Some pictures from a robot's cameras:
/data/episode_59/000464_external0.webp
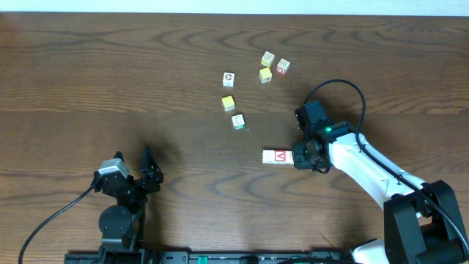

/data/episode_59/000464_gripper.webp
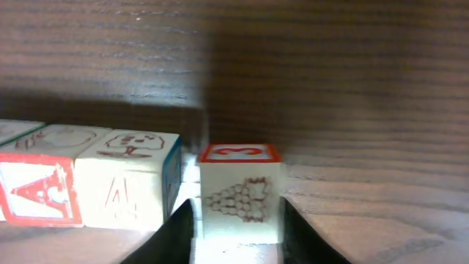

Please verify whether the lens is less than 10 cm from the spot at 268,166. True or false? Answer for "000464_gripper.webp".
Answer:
True
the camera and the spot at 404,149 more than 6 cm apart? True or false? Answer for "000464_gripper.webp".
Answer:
True
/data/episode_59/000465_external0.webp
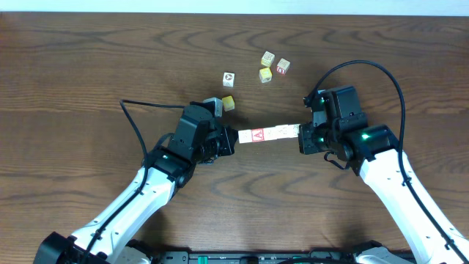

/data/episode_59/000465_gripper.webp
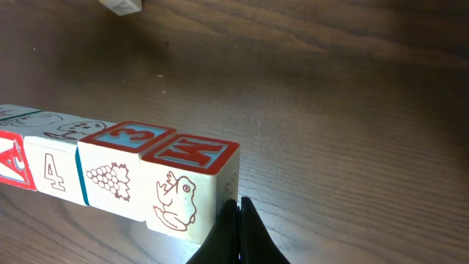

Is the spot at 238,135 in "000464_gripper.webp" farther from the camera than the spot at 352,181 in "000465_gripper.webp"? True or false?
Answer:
False
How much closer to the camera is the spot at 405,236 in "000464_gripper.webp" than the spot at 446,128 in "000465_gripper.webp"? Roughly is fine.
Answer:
7 cm
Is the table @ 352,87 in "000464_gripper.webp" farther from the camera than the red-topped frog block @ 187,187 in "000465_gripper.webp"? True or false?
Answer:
True
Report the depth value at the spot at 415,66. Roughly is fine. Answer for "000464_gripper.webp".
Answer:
About 10 cm
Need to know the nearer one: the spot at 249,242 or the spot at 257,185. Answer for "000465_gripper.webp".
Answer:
The spot at 249,242
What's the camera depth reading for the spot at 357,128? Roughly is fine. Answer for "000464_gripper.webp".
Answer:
About 11 cm
